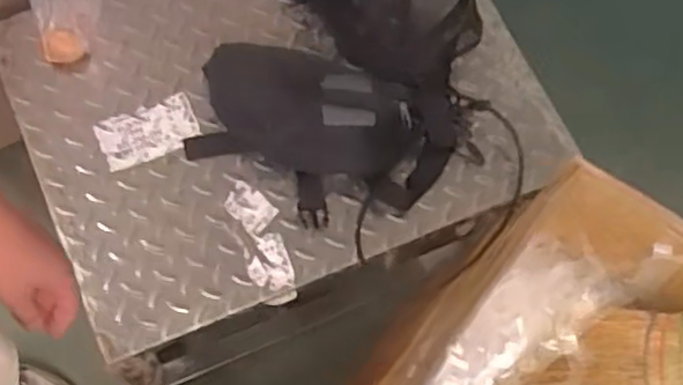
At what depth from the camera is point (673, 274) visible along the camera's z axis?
0.940m

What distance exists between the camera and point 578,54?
1.600 meters

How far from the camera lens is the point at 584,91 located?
5.359 feet

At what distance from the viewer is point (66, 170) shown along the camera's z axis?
90.5cm

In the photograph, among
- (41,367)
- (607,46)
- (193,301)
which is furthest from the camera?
(607,46)

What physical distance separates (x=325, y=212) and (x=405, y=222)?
10.3cm

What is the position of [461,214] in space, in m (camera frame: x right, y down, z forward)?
(0.148, 0.029, 0.981)

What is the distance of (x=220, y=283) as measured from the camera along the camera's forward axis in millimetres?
890

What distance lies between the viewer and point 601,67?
1.608 m

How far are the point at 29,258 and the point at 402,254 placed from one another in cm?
85.3

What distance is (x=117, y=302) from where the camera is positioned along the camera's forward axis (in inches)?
34.27

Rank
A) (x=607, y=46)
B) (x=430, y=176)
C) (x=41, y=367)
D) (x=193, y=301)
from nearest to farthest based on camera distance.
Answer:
(x=193, y=301), (x=430, y=176), (x=41, y=367), (x=607, y=46)

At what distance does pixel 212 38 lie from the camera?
976 millimetres

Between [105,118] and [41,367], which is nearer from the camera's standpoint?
[105,118]

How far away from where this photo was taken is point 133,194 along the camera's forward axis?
90.2 cm

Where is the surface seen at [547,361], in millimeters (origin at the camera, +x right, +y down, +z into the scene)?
(256, 214, 989)

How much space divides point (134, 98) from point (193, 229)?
0.188 metres

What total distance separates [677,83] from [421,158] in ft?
2.790

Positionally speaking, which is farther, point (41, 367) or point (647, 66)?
point (647, 66)

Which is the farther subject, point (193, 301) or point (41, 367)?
point (41, 367)

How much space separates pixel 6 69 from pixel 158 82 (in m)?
0.194

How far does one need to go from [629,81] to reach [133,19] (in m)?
1.051

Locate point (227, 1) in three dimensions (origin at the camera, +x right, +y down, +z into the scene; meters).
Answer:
(-0.150, -0.247, 0.986)
